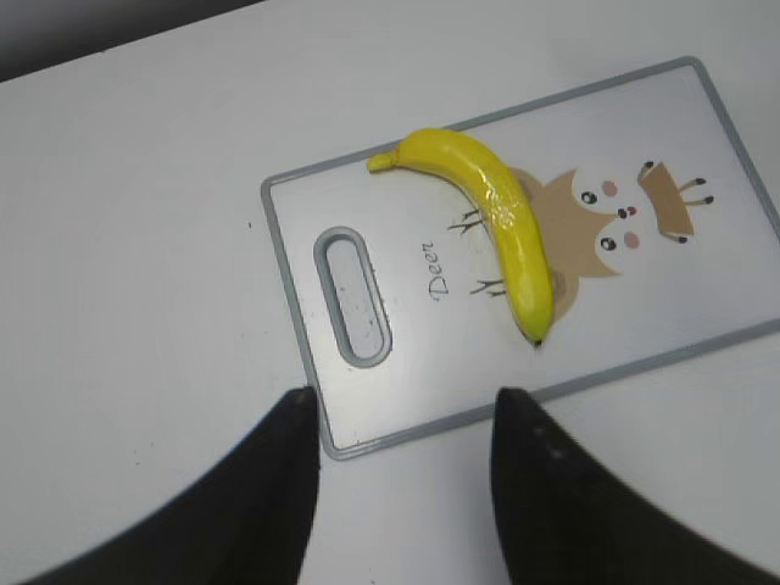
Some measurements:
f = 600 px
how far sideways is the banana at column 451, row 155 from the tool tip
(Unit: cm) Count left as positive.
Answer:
-3.7
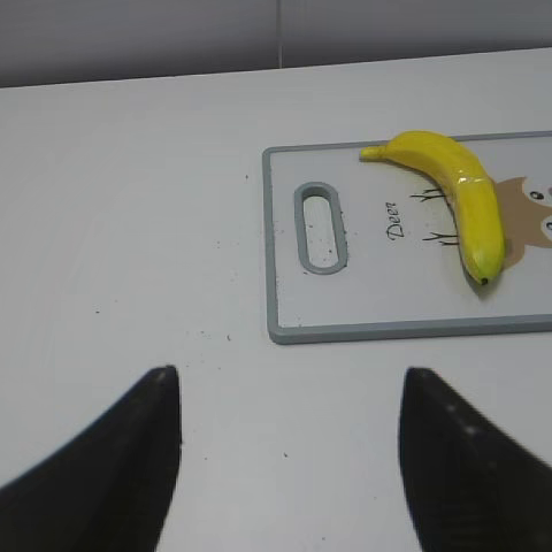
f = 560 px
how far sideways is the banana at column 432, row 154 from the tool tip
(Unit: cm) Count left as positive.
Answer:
-12.9
